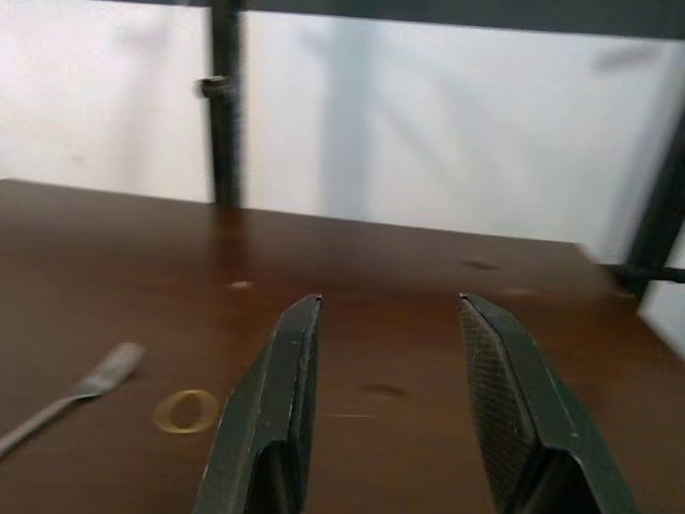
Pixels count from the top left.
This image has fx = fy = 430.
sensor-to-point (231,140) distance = 30.9 inches
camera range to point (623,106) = 32.3 inches
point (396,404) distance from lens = 10.4 inches
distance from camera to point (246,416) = 2.7 inches
